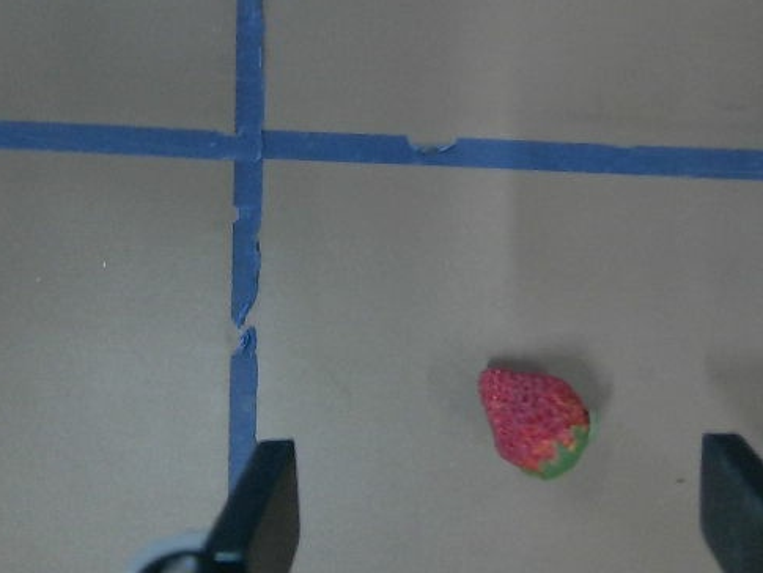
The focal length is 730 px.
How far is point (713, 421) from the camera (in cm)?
24.5
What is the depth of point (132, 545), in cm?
26.2
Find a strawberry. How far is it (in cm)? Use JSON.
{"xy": [537, 416], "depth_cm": 22.4}
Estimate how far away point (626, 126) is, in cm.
23.8
